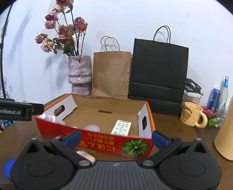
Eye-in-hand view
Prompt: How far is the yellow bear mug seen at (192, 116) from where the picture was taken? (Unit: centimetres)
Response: That's 36.4 centimetres.

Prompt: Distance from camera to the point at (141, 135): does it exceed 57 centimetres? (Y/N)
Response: N

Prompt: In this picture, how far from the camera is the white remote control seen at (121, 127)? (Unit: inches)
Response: Somewhere near 12.7 inches.

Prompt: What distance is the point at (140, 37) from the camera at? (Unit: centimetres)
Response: Around 47.4 centimetres.

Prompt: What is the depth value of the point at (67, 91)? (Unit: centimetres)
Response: Roughly 70.1 centimetres from the viewpoint.

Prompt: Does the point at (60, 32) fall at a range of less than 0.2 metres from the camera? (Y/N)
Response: N

